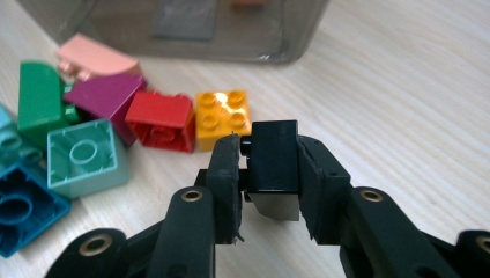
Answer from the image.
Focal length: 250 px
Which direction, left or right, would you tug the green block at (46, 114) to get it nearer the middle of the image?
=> right
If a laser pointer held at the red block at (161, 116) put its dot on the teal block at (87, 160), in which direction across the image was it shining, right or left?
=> left
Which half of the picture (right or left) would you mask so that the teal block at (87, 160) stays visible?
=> right
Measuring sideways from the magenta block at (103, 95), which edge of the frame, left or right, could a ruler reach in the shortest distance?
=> left
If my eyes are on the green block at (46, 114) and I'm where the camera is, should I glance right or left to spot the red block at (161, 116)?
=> right
